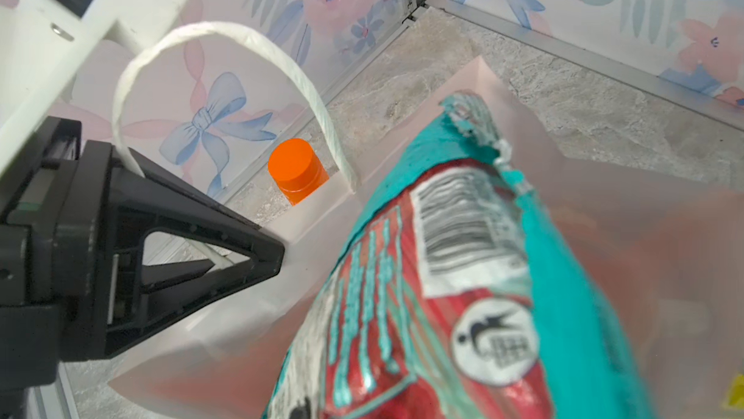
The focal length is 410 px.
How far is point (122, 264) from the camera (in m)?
0.151
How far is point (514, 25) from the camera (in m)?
0.558
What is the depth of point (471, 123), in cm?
9.1
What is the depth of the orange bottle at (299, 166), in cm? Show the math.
True size: about 4.7 cm
Opposite edges: (276, 182), (315, 156)
Size in the image = sqrt((315 - 276)^2 + (182 - 156)^2) = 47 px
Depth = focal length * true size / size in the image = 410 * 4.7 / 47 = 41.0 cm
